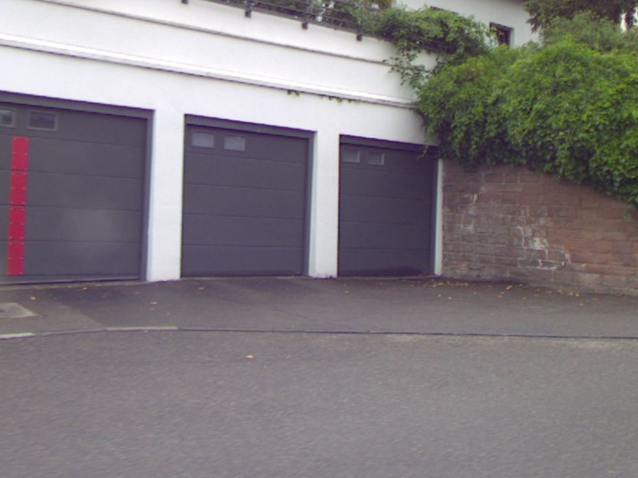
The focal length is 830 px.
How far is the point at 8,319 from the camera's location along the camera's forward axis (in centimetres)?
823

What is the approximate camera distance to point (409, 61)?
15410 millimetres

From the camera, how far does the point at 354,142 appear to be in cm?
1473

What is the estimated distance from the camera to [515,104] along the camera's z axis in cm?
1357

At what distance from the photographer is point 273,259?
1369 cm

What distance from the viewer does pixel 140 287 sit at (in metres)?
10.5

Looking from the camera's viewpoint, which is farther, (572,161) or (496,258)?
(496,258)

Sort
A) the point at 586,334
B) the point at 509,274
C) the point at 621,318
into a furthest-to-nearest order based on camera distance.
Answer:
the point at 509,274 → the point at 621,318 → the point at 586,334

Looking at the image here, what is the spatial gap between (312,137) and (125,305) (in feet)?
18.5

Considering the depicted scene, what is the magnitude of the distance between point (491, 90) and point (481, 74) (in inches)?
14.4

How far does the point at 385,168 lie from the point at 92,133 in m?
5.91

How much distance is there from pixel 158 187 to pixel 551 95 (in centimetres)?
620

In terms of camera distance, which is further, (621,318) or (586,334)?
(621,318)

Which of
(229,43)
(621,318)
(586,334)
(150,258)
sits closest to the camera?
(586,334)

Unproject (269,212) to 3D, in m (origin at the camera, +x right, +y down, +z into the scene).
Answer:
(-0.84, -0.43, 13.54)

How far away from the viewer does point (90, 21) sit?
1119 cm

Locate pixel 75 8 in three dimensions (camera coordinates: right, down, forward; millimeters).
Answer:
(-3397, -3077, 11014)

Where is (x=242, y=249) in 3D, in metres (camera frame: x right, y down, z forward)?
(-1.25, 0.17, 13.21)

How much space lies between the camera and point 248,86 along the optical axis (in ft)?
42.4

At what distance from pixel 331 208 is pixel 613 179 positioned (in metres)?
4.37

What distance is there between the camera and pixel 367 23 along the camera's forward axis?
1490cm

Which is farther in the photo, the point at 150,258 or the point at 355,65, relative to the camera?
the point at 355,65

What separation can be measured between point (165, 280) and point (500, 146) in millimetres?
6453
